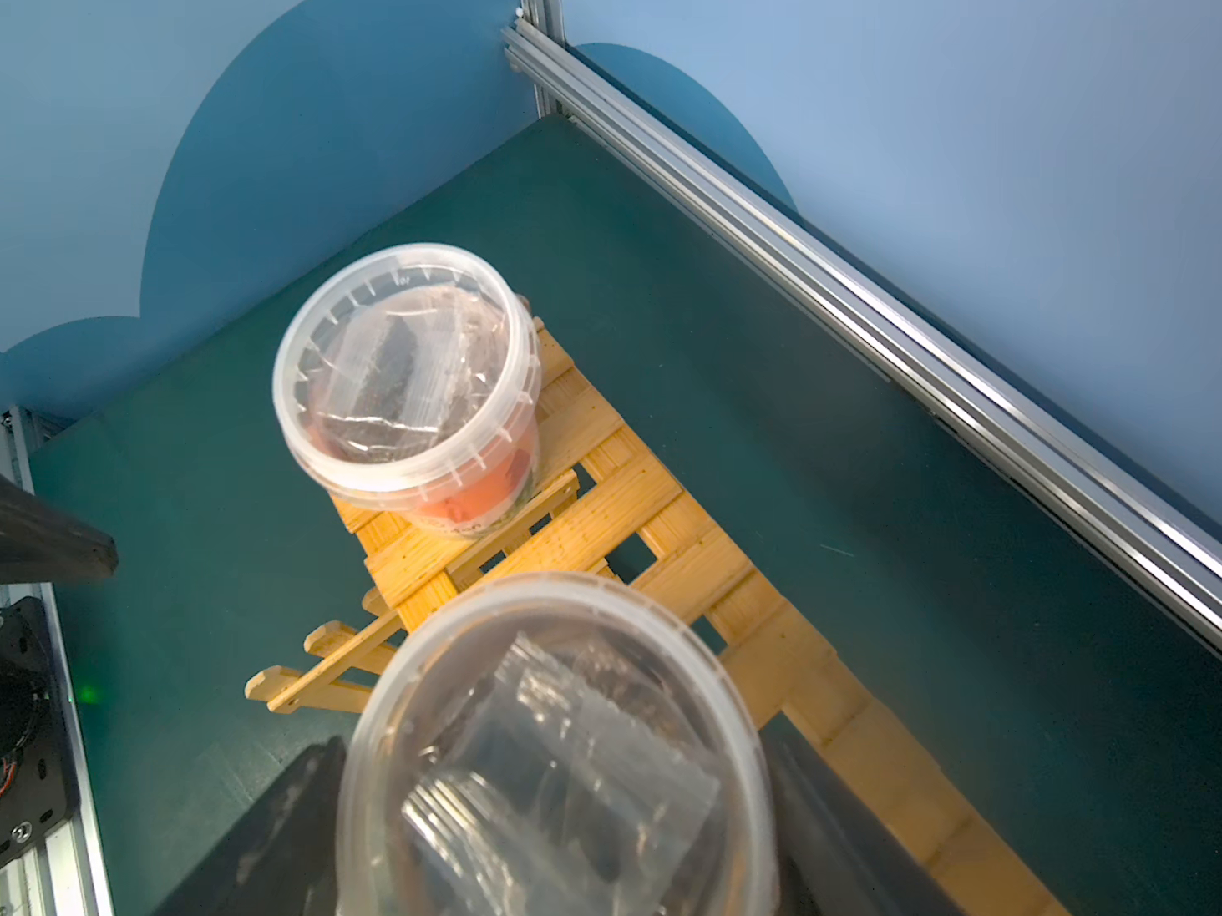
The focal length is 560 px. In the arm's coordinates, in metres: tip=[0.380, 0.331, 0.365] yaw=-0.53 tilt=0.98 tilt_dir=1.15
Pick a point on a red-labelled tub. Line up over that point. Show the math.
Red-labelled tub: at (416, 397)
Spot straight below the gripper: (537, 779)
Error right in the picture ≈ -0.032 m
Error up in the picture ≈ 0.079 m
Picture right, in the arm's axes = (cos(yaw), sin(yaw)) = (cos(-0.53), sin(-0.53)) = (0.863, -0.506)
Picture up, in the arm's axes = (-sin(yaw), cos(yaw)) = (0.506, 0.863)
Move = error right · picture right + error up · picture up = -0.032 · (0.863, -0.506) + 0.079 · (0.506, 0.863) = (0.012, 0.084) m
New position = tip + move = (0.380, 0.331) + (0.012, 0.084) = (0.392, 0.415) m
Distance to move = √(0.012² + 0.084²) = 0.085 m
Already lined up (within 0.02 m)? 0.085 ≥ 0.02, so no
